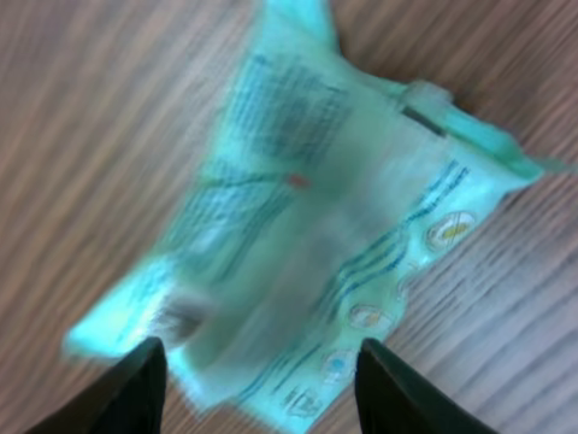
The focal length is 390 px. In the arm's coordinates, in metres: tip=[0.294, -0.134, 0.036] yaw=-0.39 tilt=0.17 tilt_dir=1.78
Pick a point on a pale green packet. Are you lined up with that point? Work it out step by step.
Pale green packet: at (354, 174)
Going straight down, the gripper lands at: (271, 278)
Error right in the picture ≈ 0.024 m
Error up in the picture ≈ 0.040 m
Picture right, in the arm's axes = (cos(yaw), sin(yaw)) = (cos(-0.39), sin(-0.39)) = (0.925, -0.380)
Picture up, in the arm's axes = (-sin(yaw), cos(yaw)) = (0.380, 0.925)
Move = error right × picture right + error up × picture up = 0.024 × (0.925, -0.380) + 0.040 × (0.380, 0.925) = (0.037, 0.028) m
Goal = tip + move = (0.294, -0.134) + (0.037, 0.028) = (0.331, -0.106) m
Distance to move = √(0.037² + 0.028²) = 0.046 m
Lined up (within 0.02 m)? 0.046 ≥ 0.02, so no
